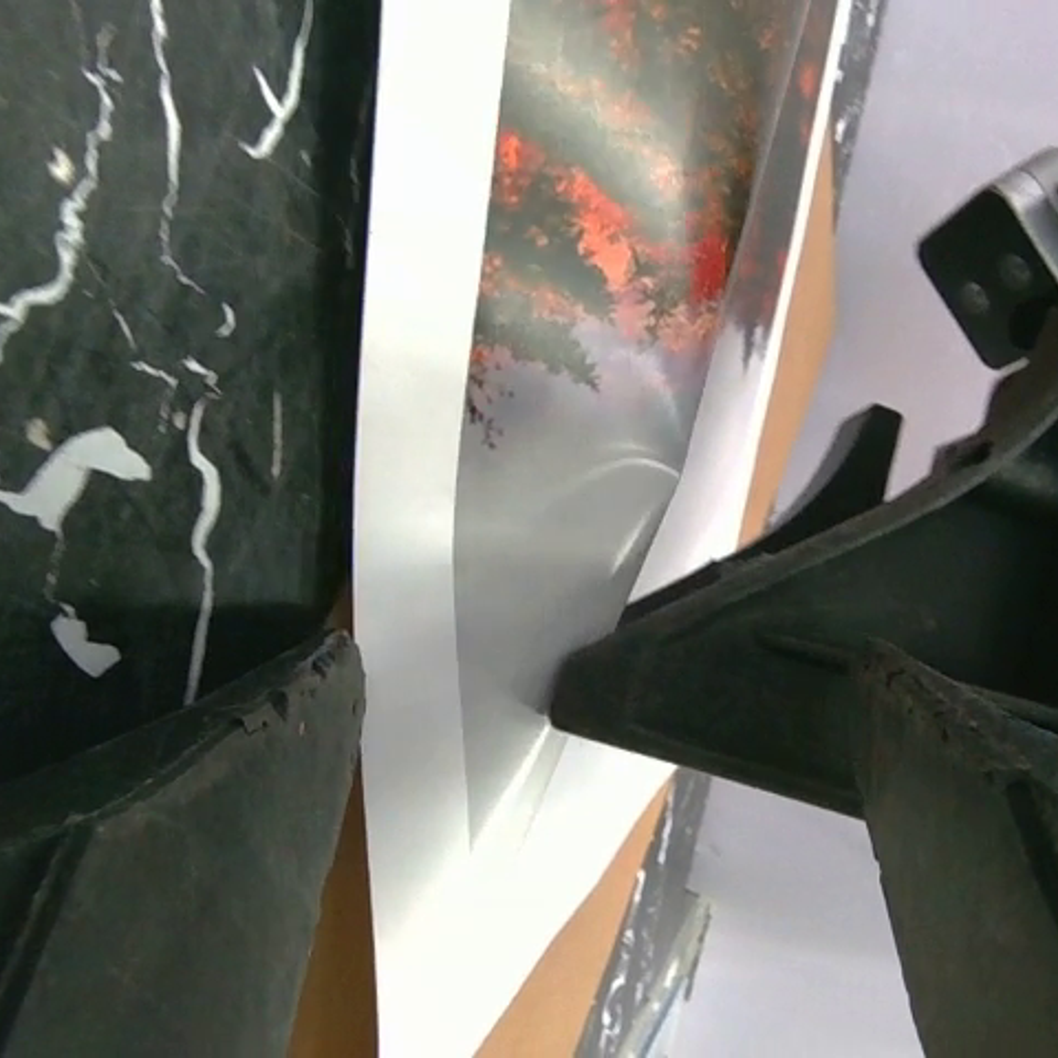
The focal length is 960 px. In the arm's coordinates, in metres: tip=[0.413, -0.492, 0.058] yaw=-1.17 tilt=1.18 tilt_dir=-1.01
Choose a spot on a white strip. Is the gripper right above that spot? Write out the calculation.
White strip: pixel (402, 552)
Where the gripper would land: (402, 588)
Offset right in the picture ≈ 0.003 m
Offset up in the picture ≈ 0.006 m
Picture right, in the arm's axes = (cos(yaw), sin(yaw)) = (cos(-1.17), sin(-1.17)) = (0.390, -0.921)
Picture up, in the arm's axes = (-sin(yaw), cos(yaw)) = (0.921, 0.390)
Move = offset right × picture right + offset up × picture up = 0.003 × (0.390, -0.921) + 0.006 × (0.921, 0.390) = (0.007, 0.000) m
Target = tip + move = (0.413, -0.492) + (0.007, 0.000) = (0.420, -0.492) m
Distance to move = √(0.007² + 0.000²) = 0.007 m
Lined up (within 0.02 m)? 0.007 < 0.02, so yes
